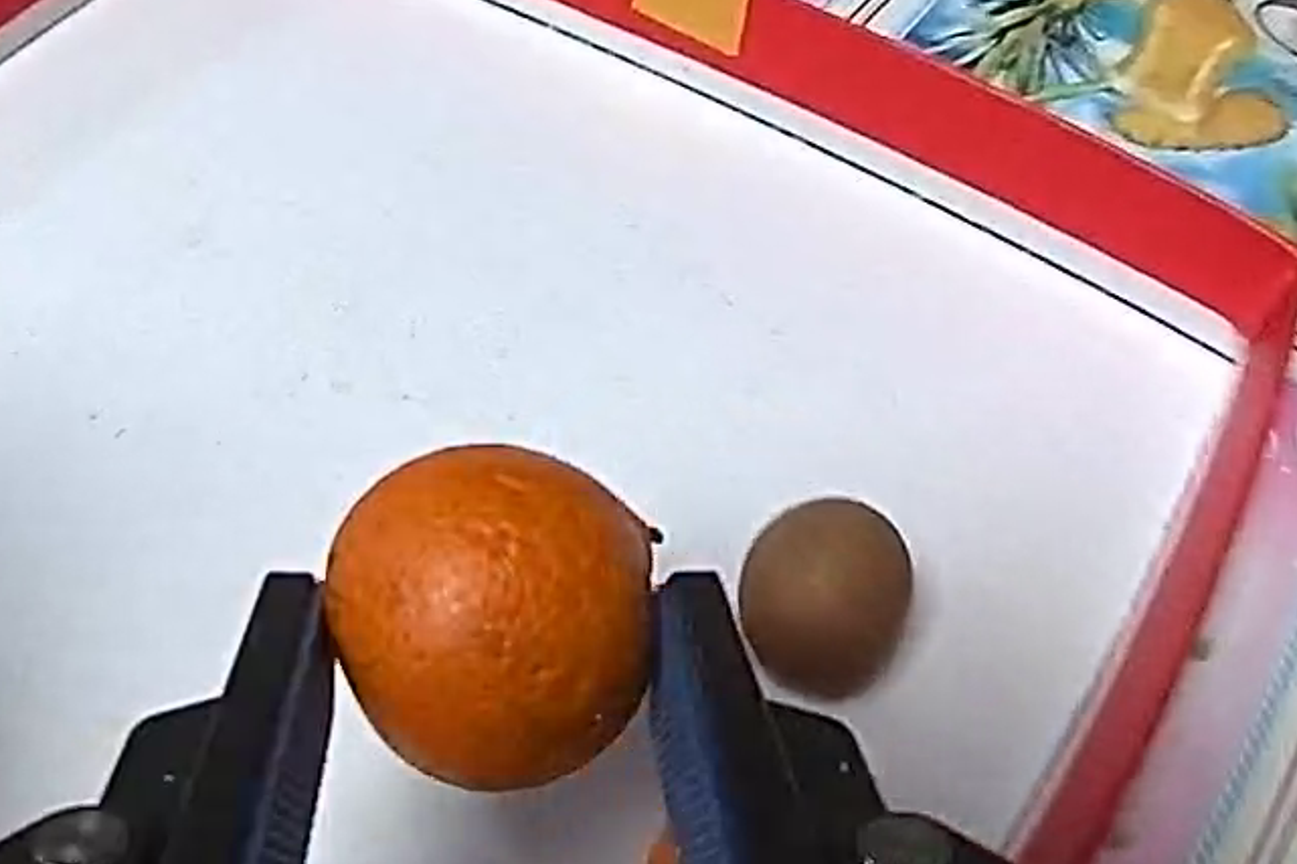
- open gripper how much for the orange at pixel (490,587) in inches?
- Around 1.1 inches across.
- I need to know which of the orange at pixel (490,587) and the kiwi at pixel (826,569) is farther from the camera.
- The farther one is the kiwi.
